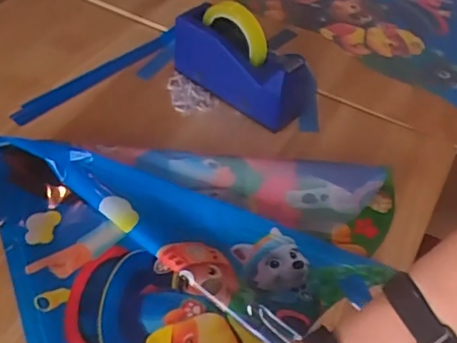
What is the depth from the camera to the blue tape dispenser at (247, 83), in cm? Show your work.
Opposite edges: (176, 19), (311, 104)
True span parallel to the image plane ≈ 22.5 cm
Apparent span = √((311 − 176)² + (104 − 19)²) = 160 px
Focal length ≈ 550 px
Depth = focal length × true span / apparent span = 550 × 22.5 / 160 = 77.3 cm
